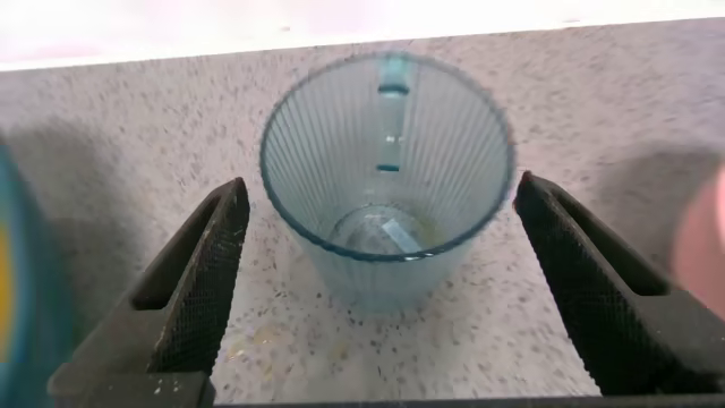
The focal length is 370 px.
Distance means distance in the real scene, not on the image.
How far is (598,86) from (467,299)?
200mm

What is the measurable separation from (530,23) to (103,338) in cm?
35.4

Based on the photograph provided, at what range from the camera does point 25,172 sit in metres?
0.26

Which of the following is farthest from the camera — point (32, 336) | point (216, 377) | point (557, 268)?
point (216, 377)

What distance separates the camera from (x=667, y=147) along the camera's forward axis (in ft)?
0.81

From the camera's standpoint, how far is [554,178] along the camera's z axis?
23.9cm

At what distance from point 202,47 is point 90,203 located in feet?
0.51

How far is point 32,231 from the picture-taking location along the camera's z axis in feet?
0.51

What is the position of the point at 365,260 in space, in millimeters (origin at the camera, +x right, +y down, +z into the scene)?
(3, 17, 110)

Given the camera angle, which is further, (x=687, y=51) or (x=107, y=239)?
(x=687, y=51)

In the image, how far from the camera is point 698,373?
0.06 metres

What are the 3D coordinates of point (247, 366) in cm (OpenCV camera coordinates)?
(-5.8, 8.8, 19.4)

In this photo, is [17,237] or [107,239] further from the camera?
[107,239]

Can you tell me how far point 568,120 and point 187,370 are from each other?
0.920 feet

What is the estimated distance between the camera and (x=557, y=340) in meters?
0.19

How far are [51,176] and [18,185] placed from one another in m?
0.12

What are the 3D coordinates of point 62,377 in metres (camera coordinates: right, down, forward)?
(-0.050, 0.030, 0.062)

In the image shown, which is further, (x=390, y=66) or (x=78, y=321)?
(x=78, y=321)

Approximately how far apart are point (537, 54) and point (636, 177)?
0.404 feet

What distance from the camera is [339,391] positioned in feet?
0.61

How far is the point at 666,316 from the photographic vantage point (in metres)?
0.07

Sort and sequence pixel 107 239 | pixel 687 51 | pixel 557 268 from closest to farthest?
pixel 557 268 < pixel 107 239 < pixel 687 51

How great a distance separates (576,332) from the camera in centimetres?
9.0
